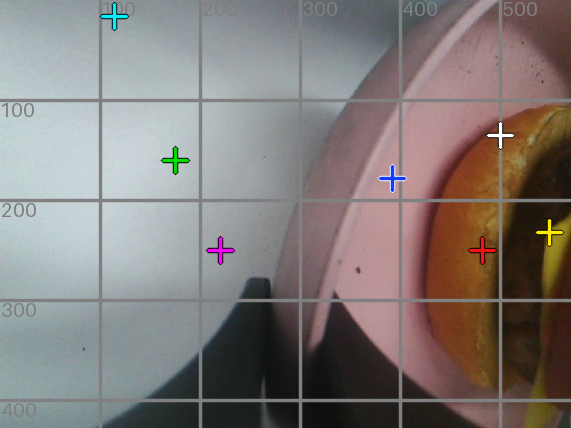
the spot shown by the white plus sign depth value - 148mm.
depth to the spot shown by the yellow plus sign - 128mm.
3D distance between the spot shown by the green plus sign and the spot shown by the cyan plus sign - 60mm.
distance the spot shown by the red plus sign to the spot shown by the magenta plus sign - 116mm.
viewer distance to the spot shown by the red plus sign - 135mm.
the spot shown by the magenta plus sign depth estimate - 209mm.
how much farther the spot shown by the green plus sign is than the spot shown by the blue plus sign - 60mm.
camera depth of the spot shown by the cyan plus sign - 172mm.
